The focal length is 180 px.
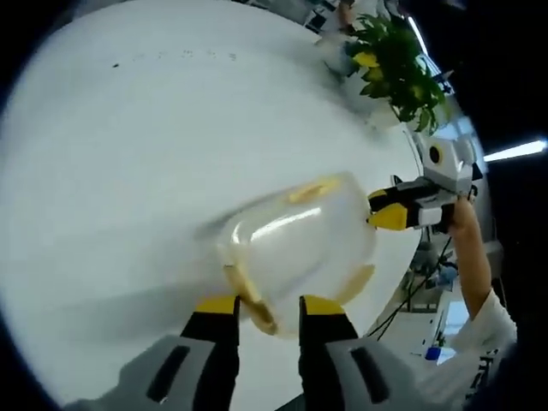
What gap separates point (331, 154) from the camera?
1.001ft

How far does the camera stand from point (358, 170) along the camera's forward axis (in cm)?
34.7

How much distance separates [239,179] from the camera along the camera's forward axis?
0.661 feet

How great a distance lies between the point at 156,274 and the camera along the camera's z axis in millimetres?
137

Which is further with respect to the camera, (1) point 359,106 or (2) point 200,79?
(1) point 359,106

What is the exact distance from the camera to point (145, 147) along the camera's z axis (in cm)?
15.0

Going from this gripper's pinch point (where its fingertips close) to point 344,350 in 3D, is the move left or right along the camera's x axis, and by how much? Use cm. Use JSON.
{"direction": "right", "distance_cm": 3.0}

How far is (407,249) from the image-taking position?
453 millimetres

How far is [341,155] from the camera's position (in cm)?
32.3

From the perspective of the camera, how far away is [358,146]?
1.235ft

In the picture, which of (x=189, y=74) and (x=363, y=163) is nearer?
(x=189, y=74)

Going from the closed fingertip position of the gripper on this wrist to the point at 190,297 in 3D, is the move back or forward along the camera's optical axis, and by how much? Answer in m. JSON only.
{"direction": "forward", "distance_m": 0.024}

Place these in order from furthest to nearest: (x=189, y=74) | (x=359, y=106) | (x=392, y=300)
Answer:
1. (x=392, y=300)
2. (x=359, y=106)
3. (x=189, y=74)

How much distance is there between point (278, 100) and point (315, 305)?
0.982 feet

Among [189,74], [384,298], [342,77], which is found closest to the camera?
[189,74]

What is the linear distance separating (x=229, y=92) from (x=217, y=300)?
0.856 feet

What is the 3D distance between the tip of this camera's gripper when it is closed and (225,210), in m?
0.09

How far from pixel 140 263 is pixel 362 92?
0.53 meters

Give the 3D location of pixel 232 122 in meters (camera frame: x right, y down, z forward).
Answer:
(-0.050, -0.117, 0.210)

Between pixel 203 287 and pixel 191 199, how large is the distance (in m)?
0.09

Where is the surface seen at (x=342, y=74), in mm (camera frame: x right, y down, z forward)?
(247, -473, 451)

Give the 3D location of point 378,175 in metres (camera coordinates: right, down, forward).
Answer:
(0.278, -0.097, 0.405)

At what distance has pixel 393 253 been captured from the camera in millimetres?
382

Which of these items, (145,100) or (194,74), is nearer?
(145,100)

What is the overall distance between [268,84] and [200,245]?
285mm

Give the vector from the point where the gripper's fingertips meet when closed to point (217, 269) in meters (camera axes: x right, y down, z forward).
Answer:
(-0.052, 0.007, 0.045)

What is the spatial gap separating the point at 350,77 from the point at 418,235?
2.127 feet
